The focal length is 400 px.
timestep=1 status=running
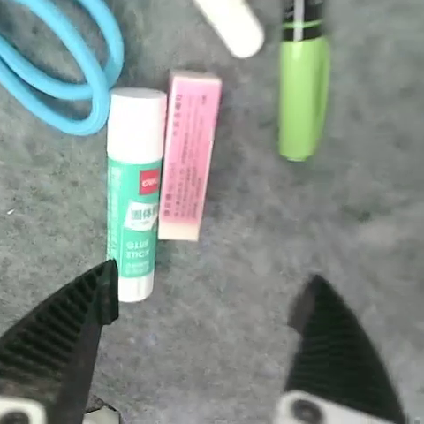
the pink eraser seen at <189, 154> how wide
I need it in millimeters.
16
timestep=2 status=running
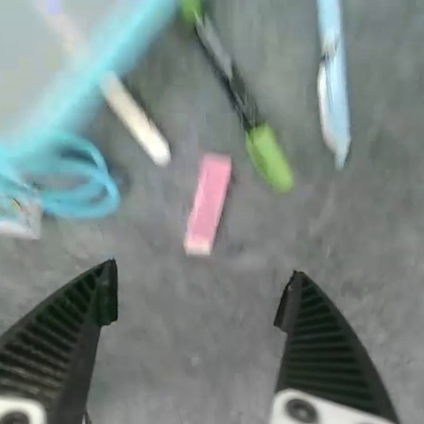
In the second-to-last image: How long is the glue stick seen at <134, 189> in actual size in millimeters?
83
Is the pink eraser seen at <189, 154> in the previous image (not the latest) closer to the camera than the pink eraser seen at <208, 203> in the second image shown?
yep
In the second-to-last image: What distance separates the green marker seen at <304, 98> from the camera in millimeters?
134
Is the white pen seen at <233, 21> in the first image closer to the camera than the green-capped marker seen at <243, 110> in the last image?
yep
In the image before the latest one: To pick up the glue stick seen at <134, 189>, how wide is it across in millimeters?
19
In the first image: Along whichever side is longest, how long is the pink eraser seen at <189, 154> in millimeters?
60
